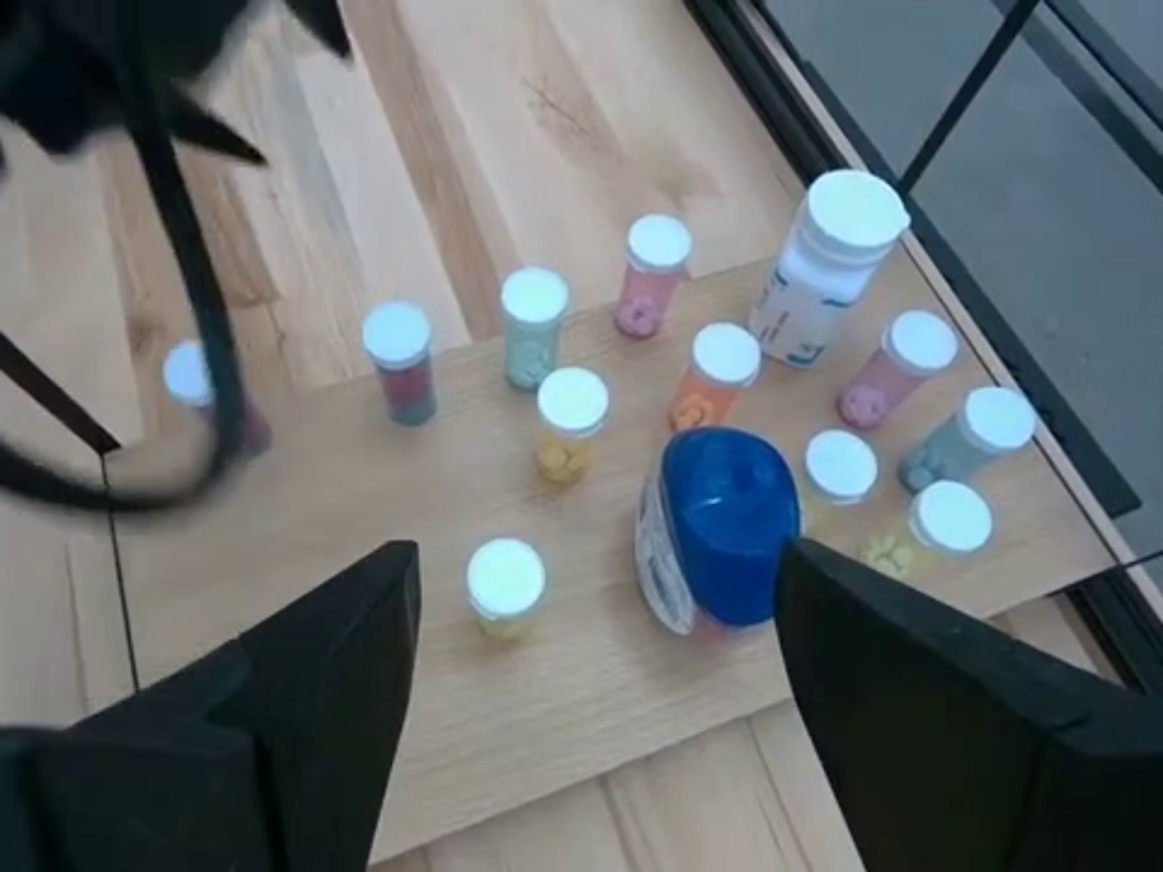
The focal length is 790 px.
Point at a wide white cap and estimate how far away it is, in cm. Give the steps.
Location: (575, 396)
Endpoints: (539, 403), (606, 403)
Span in pixels = 606 - 539 = 67 px
Physical span ≈ 2.5 cm
Distance from the camera = focal length * physical span / span in pixels = 790 * 2.5 / 67 = 29.5 cm
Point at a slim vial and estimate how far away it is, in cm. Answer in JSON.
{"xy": [655, 238], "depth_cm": 33.0}
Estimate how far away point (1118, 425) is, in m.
1.357
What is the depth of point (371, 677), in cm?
8.5
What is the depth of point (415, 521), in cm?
33.9
